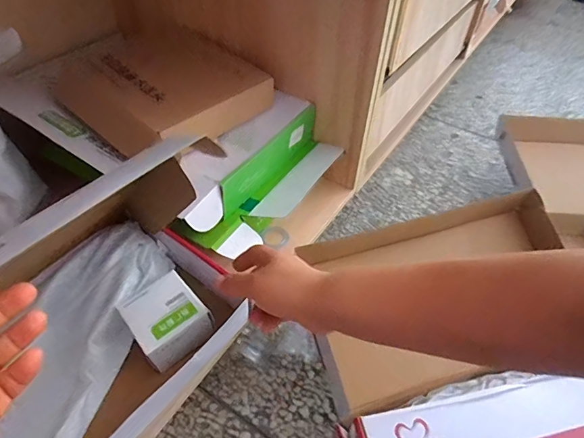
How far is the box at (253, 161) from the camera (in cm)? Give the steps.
Opposite edges: (172, 225), (314, 124)
Actual span: about 26.0 cm
Span in the image = sqrt((314 - 172)^2 + (225 - 124)^2) = 174 px
Focal length: about 430 px
Depth = focal length * actual span / span in the image = 430 * 26.0 / 174 = 64.3 cm
